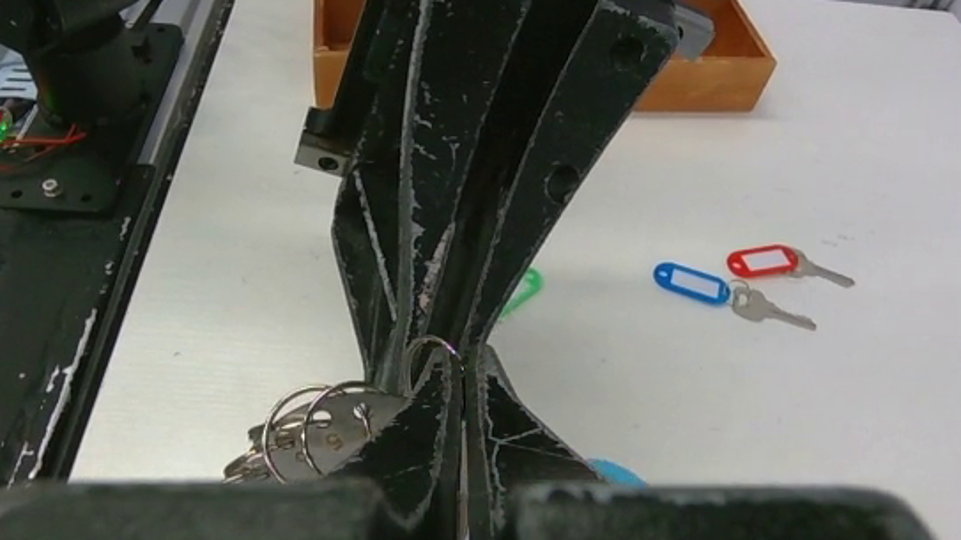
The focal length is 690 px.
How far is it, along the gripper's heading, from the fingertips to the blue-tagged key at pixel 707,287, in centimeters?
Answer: 18.7
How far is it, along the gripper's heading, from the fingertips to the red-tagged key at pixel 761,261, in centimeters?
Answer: 21.3
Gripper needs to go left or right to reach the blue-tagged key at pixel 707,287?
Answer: right
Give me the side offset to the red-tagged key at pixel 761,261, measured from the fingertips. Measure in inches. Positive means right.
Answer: +7.5
